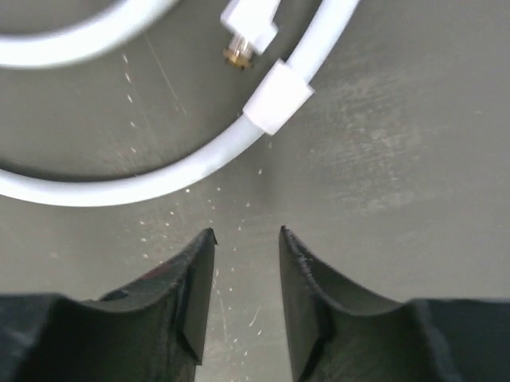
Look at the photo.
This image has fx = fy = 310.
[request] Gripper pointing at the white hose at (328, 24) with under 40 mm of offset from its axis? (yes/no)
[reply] No
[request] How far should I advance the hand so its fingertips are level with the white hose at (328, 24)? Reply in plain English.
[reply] The approach depth from the fingertips to the white hose at (328, 24) is about 6.3 cm.
